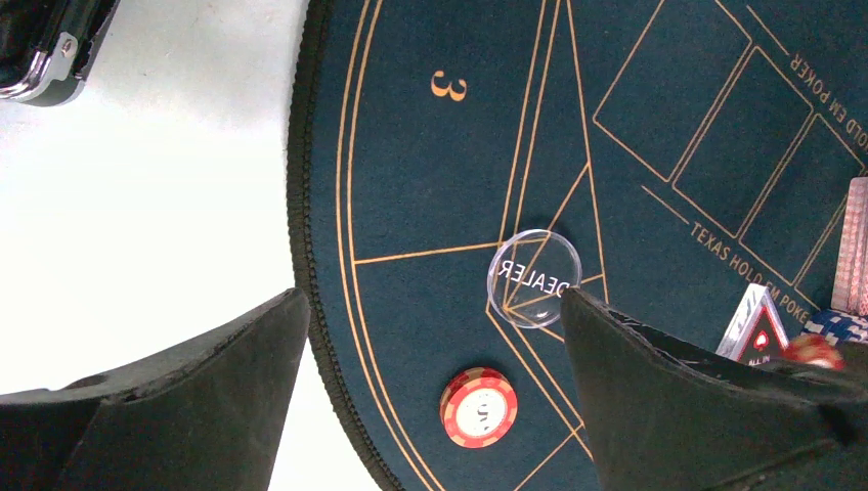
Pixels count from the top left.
Give me the range from the camera to the token seen at (477, 401). No need to be exact. Answer: 0.22 metres.
Tell me the sideways distance I'd have to cover to line up with the token seen at (477, 401). No need to be exact. Answer: Right: 0.02 metres.
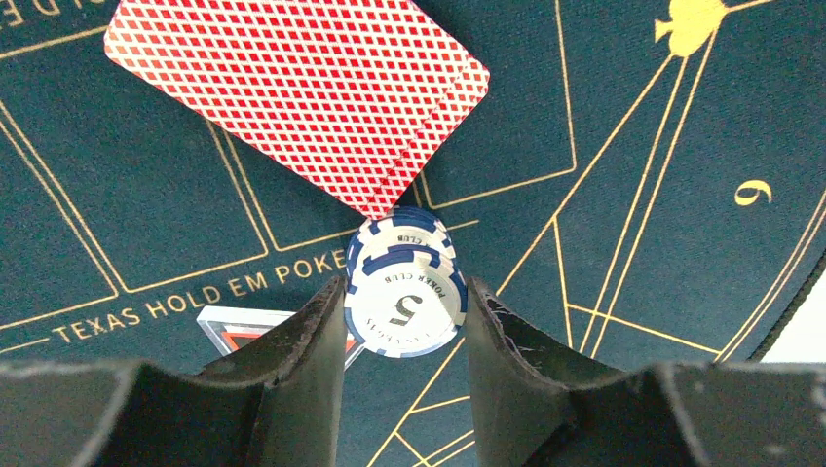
Give me the range from the camera to the blue-white chip seen at (405, 301). No need to be exact. Answer: 0.13 metres.
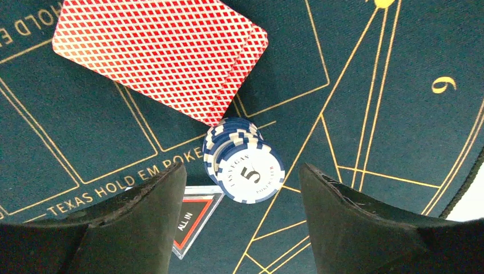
Give me the range from the camera to the token seen at (251, 173). No need to be exact. Answer: 0.14 metres.
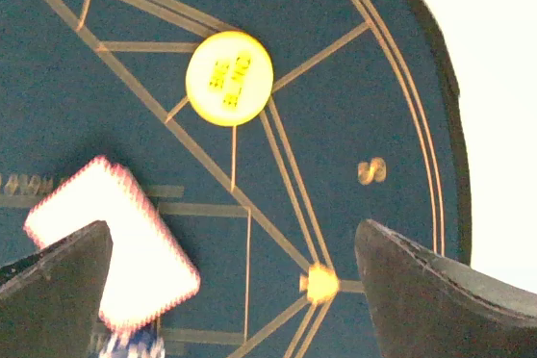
Give me the range from the camera to the yellow chip seen at (228, 76). No need to be exact. Answer: 0.24 metres.
